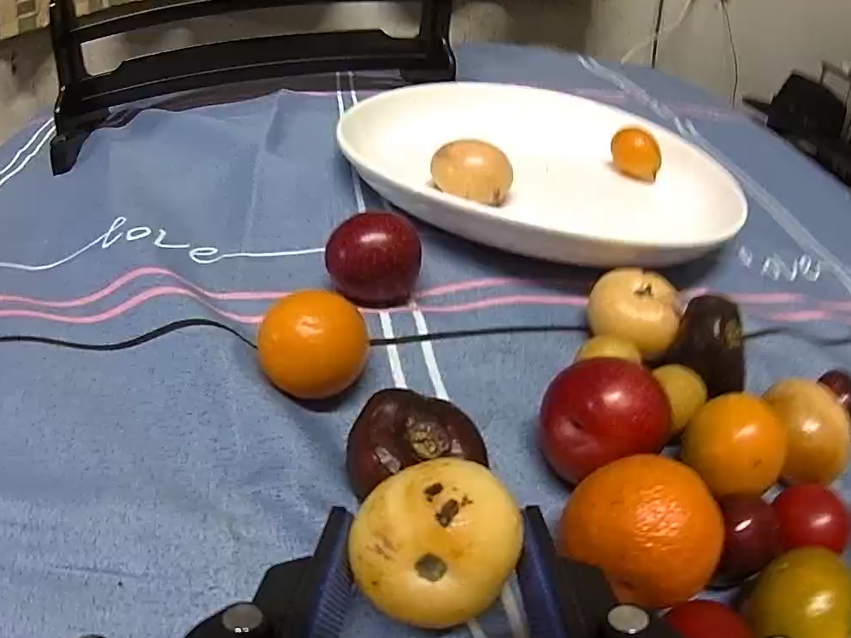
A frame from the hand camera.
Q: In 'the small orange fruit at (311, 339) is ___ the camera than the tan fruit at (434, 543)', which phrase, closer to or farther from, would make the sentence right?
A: farther from
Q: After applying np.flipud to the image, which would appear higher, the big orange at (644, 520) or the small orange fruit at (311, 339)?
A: the big orange
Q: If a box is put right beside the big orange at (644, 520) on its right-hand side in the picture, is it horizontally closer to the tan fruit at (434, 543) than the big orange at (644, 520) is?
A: no
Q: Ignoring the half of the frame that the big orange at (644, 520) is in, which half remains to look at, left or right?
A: left
